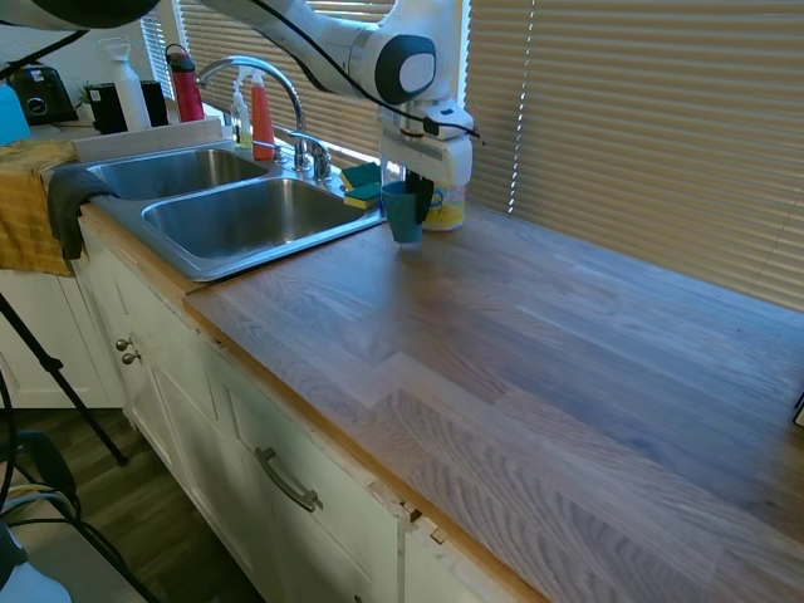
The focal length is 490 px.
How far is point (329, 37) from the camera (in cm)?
64.0
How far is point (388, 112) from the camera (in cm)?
80.3
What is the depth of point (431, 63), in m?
0.638
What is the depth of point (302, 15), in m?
0.606
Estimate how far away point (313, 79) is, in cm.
68.7
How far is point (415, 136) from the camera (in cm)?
75.1
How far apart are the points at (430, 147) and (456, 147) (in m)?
0.057
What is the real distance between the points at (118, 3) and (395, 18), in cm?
39.5
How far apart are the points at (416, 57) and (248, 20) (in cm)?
22.2
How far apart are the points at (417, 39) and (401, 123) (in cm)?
14.1
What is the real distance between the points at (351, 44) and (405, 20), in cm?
7.3
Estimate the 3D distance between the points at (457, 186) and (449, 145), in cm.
6.4
